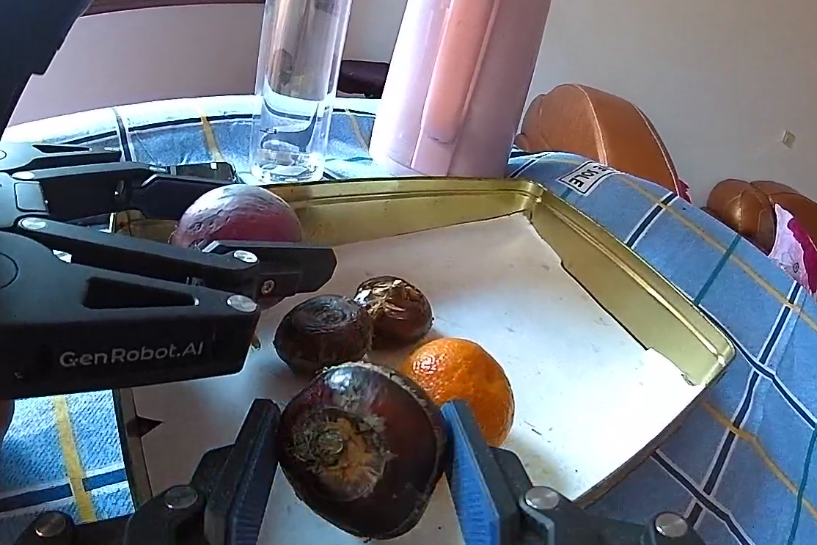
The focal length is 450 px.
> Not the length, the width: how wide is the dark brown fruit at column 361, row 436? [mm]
40mm
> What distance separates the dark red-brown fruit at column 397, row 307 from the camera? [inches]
8.0in
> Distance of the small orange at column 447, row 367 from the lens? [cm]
15.5cm
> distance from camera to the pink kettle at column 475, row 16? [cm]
25.4cm
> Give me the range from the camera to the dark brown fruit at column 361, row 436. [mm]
98mm
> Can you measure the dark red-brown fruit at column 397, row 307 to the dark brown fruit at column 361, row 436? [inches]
4.4in
